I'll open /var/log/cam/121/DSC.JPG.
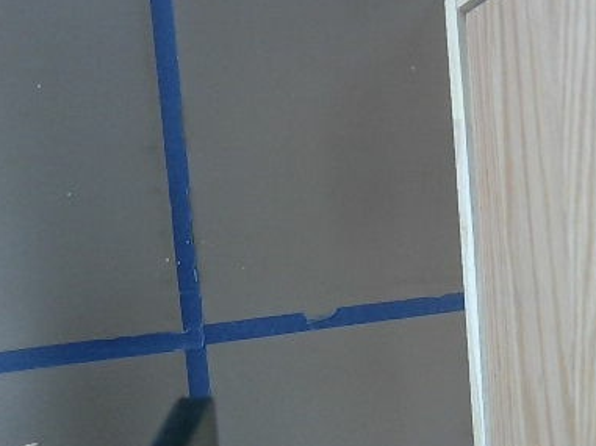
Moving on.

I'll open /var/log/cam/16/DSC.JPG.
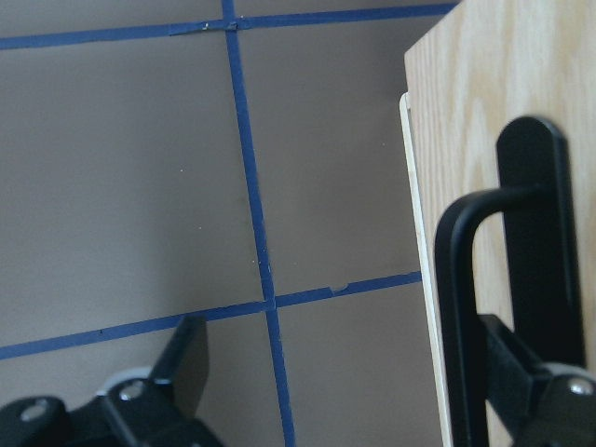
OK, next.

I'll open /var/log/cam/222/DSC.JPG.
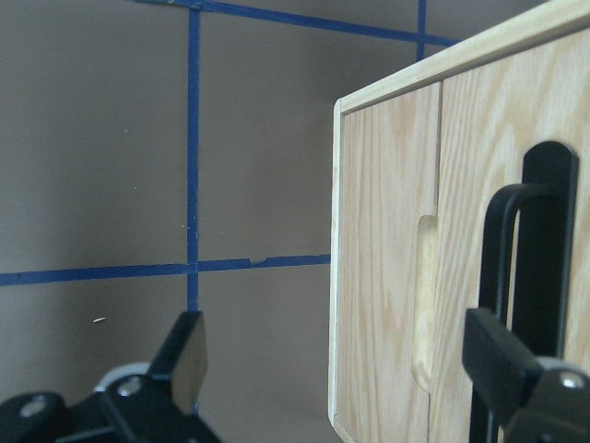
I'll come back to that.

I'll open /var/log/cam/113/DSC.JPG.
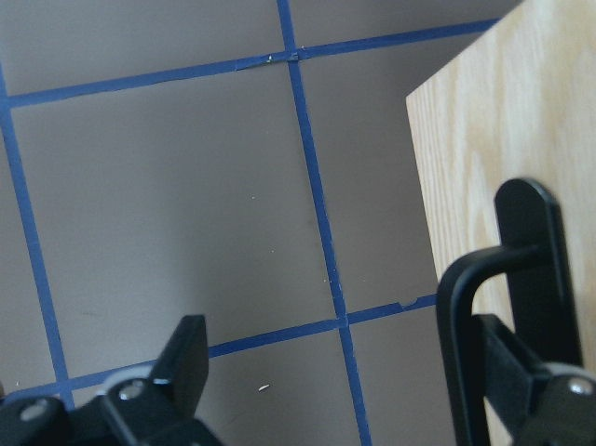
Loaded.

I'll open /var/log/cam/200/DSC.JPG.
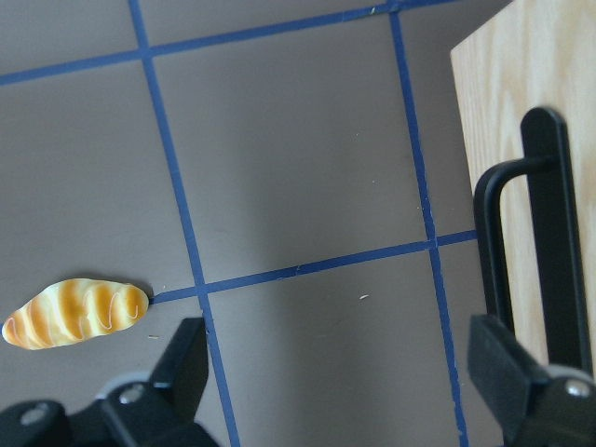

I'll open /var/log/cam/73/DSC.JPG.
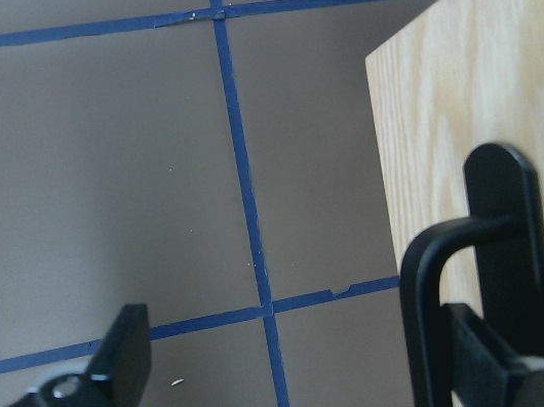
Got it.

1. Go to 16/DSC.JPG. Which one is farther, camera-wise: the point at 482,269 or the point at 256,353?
point at 256,353
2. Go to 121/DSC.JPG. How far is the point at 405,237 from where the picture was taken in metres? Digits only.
0.364
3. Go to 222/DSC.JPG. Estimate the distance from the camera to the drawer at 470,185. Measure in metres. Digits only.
0.249
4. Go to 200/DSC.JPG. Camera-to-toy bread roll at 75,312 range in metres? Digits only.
0.396
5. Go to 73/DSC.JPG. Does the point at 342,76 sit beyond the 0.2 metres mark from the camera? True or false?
True.
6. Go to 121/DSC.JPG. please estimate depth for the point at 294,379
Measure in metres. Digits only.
0.361
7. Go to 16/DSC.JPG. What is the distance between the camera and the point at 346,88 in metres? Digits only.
0.373
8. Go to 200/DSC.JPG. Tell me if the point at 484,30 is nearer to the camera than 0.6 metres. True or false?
True.
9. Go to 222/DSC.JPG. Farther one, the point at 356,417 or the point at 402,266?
point at 356,417
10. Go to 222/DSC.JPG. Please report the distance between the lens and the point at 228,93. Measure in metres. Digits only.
0.391
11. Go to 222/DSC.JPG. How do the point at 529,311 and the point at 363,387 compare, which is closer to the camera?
point at 529,311
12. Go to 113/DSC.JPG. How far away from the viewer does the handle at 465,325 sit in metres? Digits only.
0.141
